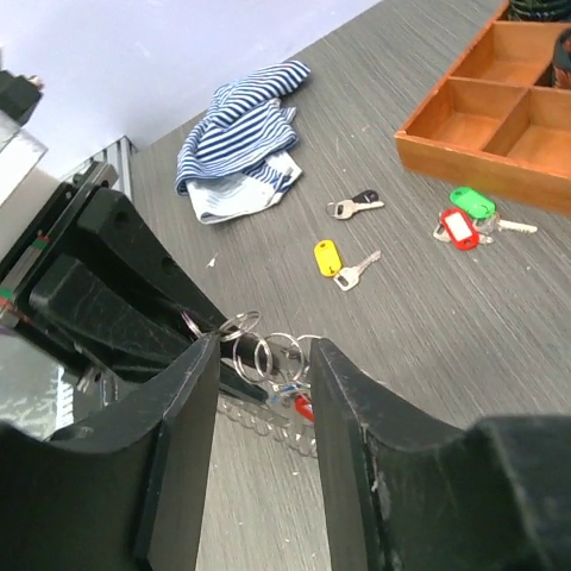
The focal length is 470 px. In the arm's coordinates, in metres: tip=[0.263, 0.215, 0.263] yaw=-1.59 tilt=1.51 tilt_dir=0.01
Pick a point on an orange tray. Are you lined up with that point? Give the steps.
Orange tray: at (506, 136)
Where the gripper would land, going straight down: (401, 503)
Error right in the picture ~ 0.152 m
Error up in the picture ~ 0.299 m
Picture right, in the arm's axes = (cos(yaw), sin(yaw)) = (cos(-1.59), sin(-1.59)) = (-0.019, -1.000)
Picture up, in the arm's axes = (-sin(yaw), cos(yaw)) = (1.000, -0.019)
Move = error right * picture right + error up * picture up = 0.152 * (-0.019, -1.000) + 0.299 * (1.000, -0.019) = (0.296, -0.158) m
Target = tip + move = (0.263, 0.215) + (0.296, -0.158) = (0.559, 0.057) m
Length of the move = sqrt(0.296**2 + (-0.158)**2) = 0.336 m
Lined up (within 0.02 m)? 0.336 >= 0.02, so no
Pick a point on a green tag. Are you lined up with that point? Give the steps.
Green tag: at (465, 199)
Where the gripper would land, going straight down: (401, 503)
Error right in the picture ~ 0.105 m
Error up in the picture ~ 0.259 m
Picture right, in the arm's axes = (cos(yaw), sin(yaw)) = (cos(-1.59), sin(-1.59)) = (-0.019, -1.000)
Picture up, in the arm's axes = (-sin(yaw), cos(yaw)) = (1.000, -0.019)
Move = error right * picture right + error up * picture up = 0.105 * (-0.019, -1.000) + 0.259 * (1.000, -0.019) = (0.257, -0.110) m
Target = tip + move = (0.263, 0.215) + (0.257, -0.110) = (0.520, 0.105) m
Length of the move = sqrt(0.257**2 + (-0.110)**2) = 0.280 m
Lined up (within 0.02 m)? 0.280 >= 0.02, so no
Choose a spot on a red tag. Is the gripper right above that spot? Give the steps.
Red tag: at (458, 225)
Where the gripper would land, going straight down: (401, 503)
Error right in the picture ~ 0.093 m
Error up in the picture ~ 0.231 m
Picture right, in the arm's axes = (cos(yaw), sin(yaw)) = (cos(-1.59), sin(-1.59)) = (-0.019, -1.000)
Picture up, in the arm's axes = (-sin(yaw), cos(yaw)) = (1.000, -0.019)
Move = error right * picture right + error up * picture up = 0.093 * (-0.019, -1.000) + 0.231 * (1.000, -0.019) = (0.229, -0.097) m
Target = tip + move = (0.263, 0.215) + (0.229, -0.097) = (0.492, 0.118) m
Length of the move = sqrt(0.229**2 + (-0.097)**2) = 0.249 m
Lined up (within 0.02 m)? 0.249 >= 0.02, so no
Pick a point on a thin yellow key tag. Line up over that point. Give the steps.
Thin yellow key tag: at (326, 252)
Where the gripper would land, going straight down: (401, 503)
Error right in the picture ~ -0.037 m
Error up in the picture ~ 0.245 m
Picture right, in the arm's axes = (cos(yaw), sin(yaw)) = (cos(-1.59), sin(-1.59)) = (-0.019, -1.000)
Picture up, in the arm's axes = (-sin(yaw), cos(yaw)) = (1.000, -0.019)
Move = error right * picture right + error up * picture up = -0.037 * (-0.019, -1.000) + 0.245 * (1.000, -0.019) = (0.246, 0.032) m
Target = tip + move = (0.263, 0.215) + (0.246, 0.032) = (0.509, 0.247) m
Length of the move = sqrt(0.246**2 + 0.032**2) = 0.248 m
Lined up before moving (within 0.02 m)? 0.248 >= 0.02, so no
